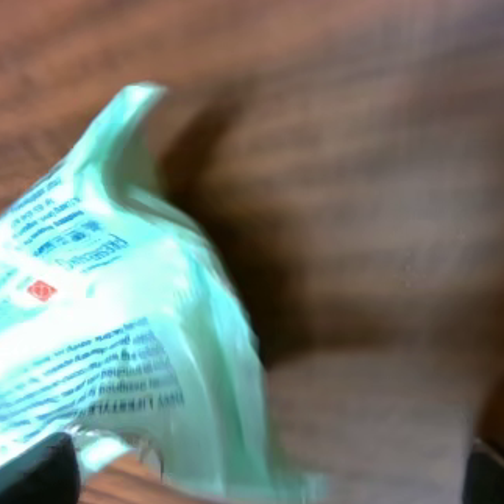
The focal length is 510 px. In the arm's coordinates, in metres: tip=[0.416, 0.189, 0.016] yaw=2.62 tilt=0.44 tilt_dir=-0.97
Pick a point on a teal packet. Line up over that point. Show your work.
Teal packet: at (77, 334)
Spot straight below the gripper: (308, 407)
Gap right in the picture ≈ -0.045 m
Gap up in the picture ≈ 0.019 m
Picture right, in the arm's axes = (cos(yaw), sin(yaw)) = (cos(2.62), sin(2.62)) = (-0.867, 0.498)
Picture up, in the arm's axes = (-sin(yaw), cos(yaw)) = (-0.498, -0.867)
Move = gap right × picture right + gap up × picture up = -0.045 × (-0.867, 0.498) + 0.019 × (-0.498, -0.867) = (0.030, -0.039) m
Target = tip + move = (0.416, 0.189) + (0.030, -0.039) = (0.446, 0.150) m
Length of the move = √(0.030² + (-0.039)²) = 0.049 m
Lined up before moving (within 0.02 m)? 0.049 ≥ 0.02, so no
